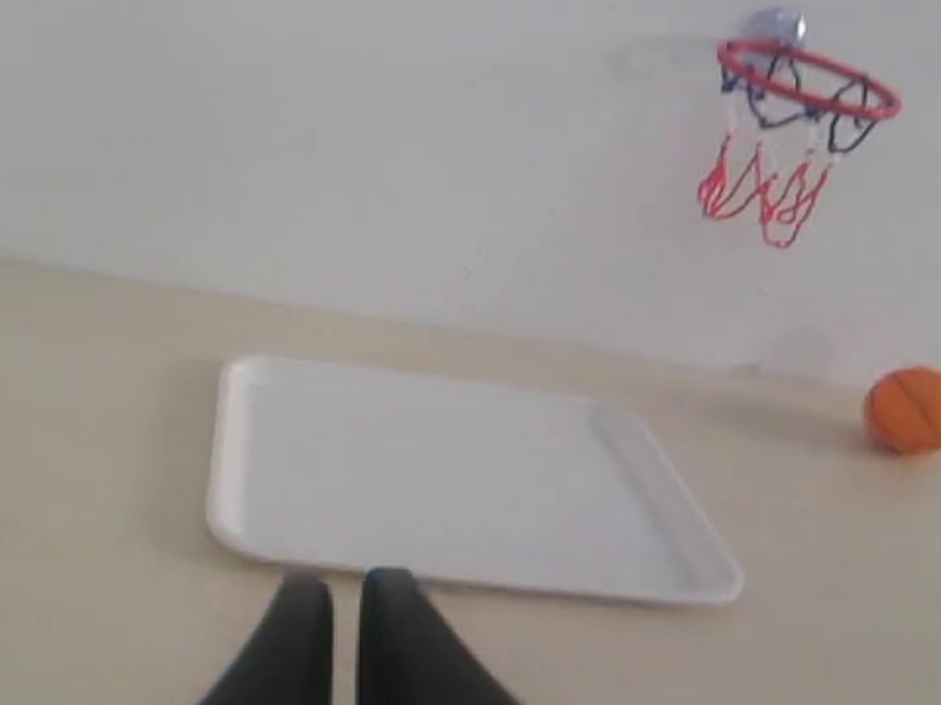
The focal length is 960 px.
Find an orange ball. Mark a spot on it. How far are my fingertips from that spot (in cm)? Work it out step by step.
Where the fingertips would meet: pixel (359, 685), depth ~ 12.0 cm
Orange ball: pixel (914, 411), depth ~ 63.8 cm
Forward = object depth - fingertip depth = 63.8 - 12.0 = 51.8 cm
Right of the fingertips ~ 37.0 cm
Down from the fingertips ~ -4.2 cm
Distance = sqrt(forward**2 + right**2 + down**2) = sqrt(51.8**2 + 37.0**2 + (-4.2)**2) = 63.8 cm
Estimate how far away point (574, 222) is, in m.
0.659
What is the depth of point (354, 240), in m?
0.663
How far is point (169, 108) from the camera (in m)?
0.612
